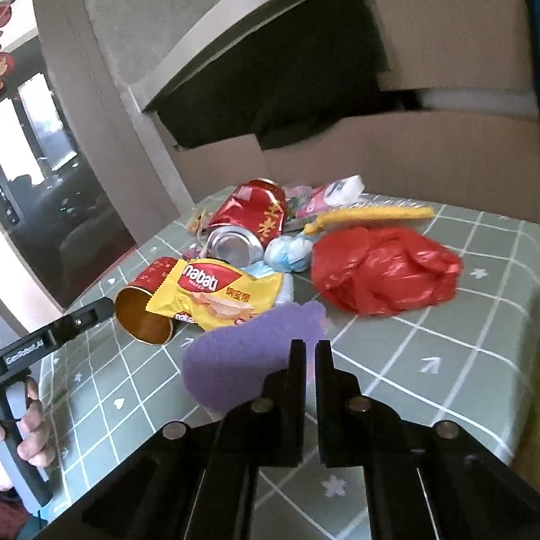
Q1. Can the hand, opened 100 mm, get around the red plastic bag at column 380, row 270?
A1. Yes

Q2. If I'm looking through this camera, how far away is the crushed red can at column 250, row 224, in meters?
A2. 0.303 m

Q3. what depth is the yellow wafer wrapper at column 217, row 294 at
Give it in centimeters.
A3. 21.5 cm

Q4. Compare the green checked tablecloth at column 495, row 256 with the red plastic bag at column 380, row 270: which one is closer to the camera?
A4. The red plastic bag

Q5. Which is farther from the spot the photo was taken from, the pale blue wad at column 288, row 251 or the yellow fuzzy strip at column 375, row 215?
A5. The pale blue wad

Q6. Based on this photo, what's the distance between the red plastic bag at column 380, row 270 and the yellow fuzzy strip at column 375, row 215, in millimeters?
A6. 46 mm

